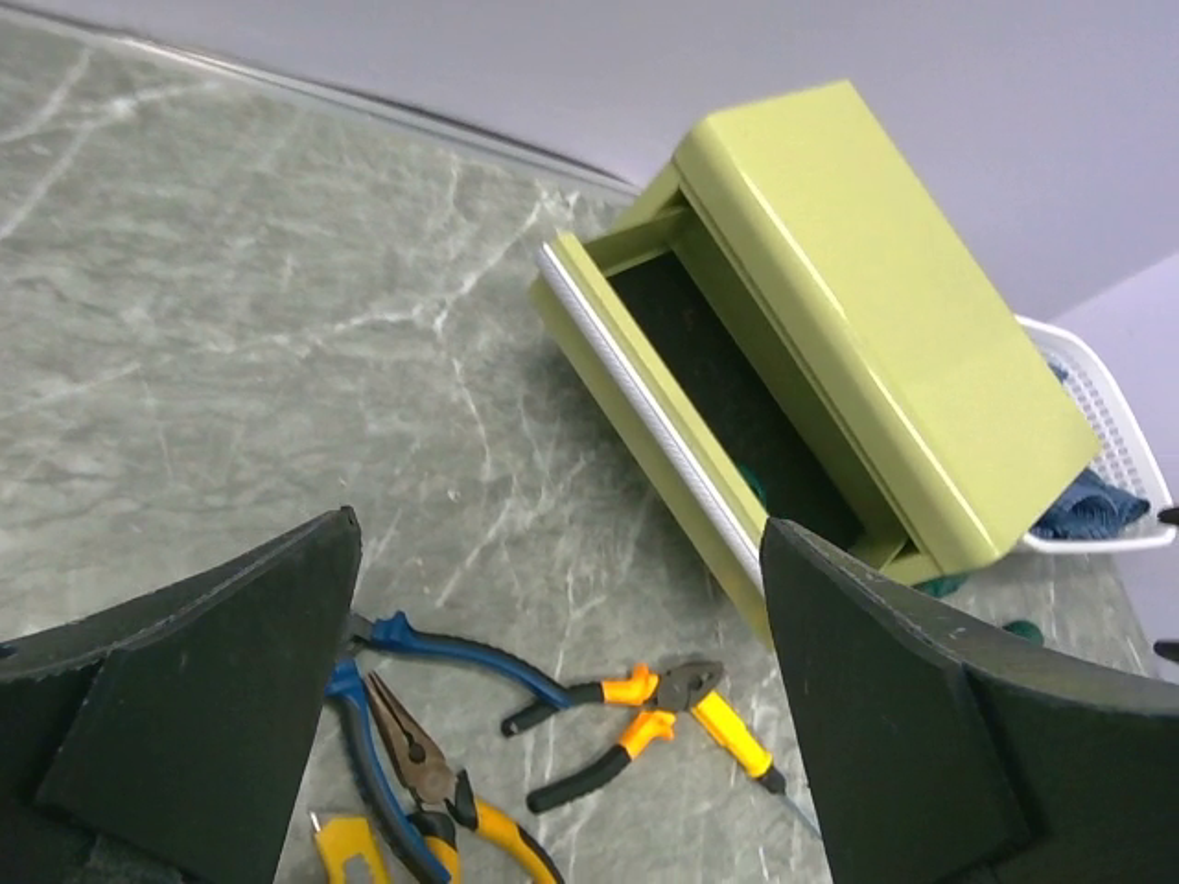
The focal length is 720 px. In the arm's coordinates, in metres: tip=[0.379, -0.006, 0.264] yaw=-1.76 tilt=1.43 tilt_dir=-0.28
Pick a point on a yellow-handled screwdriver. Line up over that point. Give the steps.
Yellow-handled screwdriver: pixel (732, 737)
Spot straight below the gripper: (315, 712)
Gap right in the image ≈ 0.240 m
Gap up in the image ≈ 0.006 m, after correcting for the viewing angle (in raw pixels, the point is below the landing spot)
Image right, in the arm's axes = (cos(yaw), sin(yaw)) = (cos(-1.76), sin(-1.76)) = (-0.188, -0.982)
Image up, in the arm's axes = (-sin(yaw), cos(yaw)) = (0.982, -0.188)
Move = gap right × image right + gap up × image up = 0.240 × (-0.188, -0.982) + 0.006 × (0.982, -0.188) = (-0.039, -0.237) m
Target = tip + move = (0.379, -0.006) + (-0.039, -0.237) = (0.340, -0.243) m
Distance to move = √((-0.039)² + (-0.237)²) = 0.240 m
Already lined up (within 0.02 m)? 0.240 ≥ 0.02, so no
